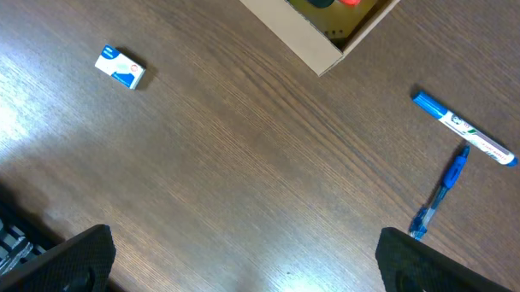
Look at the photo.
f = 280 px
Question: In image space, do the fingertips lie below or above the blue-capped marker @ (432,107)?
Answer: In the camera image, the fingertips are below the blue-capped marker @ (432,107).

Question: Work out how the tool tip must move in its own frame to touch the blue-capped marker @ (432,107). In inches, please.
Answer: The hand-frame displacement from the fingertips to the blue-capped marker @ (432,107) is 8.4 inches to the right, 1.1 inches down and 9.2 inches forward.

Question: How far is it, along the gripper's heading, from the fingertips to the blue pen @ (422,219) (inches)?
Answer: Ignoring sideways offset, the blue pen @ (422,219) is ahead of the fingertips along the approach axis by 7.6 inches.

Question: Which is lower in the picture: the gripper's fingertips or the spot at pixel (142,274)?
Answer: In the picture, the spot at pixel (142,274) appears lower than the gripper's fingertips.

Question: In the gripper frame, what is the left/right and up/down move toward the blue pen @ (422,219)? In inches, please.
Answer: The sideways and vertical offset from the gripper's axis to the blue pen @ (422,219) is 8.4 inches to the right and 6.2 inches down.

